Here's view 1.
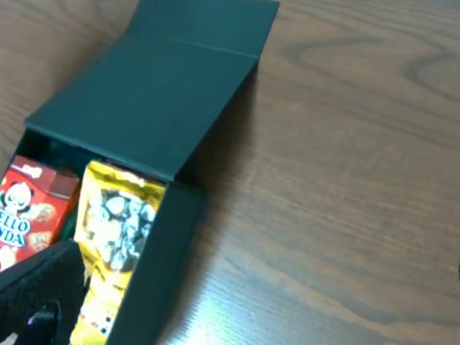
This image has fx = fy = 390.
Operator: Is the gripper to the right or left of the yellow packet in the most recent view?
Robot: Right.
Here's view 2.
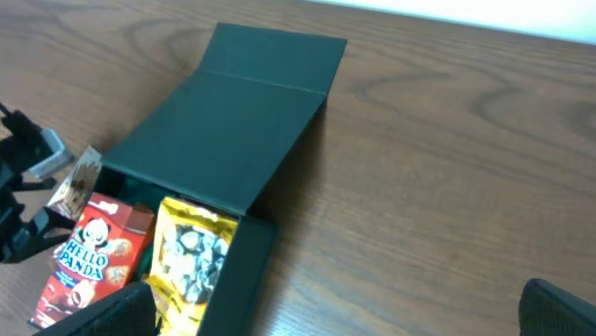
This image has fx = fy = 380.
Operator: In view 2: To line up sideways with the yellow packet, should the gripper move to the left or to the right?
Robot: Left.
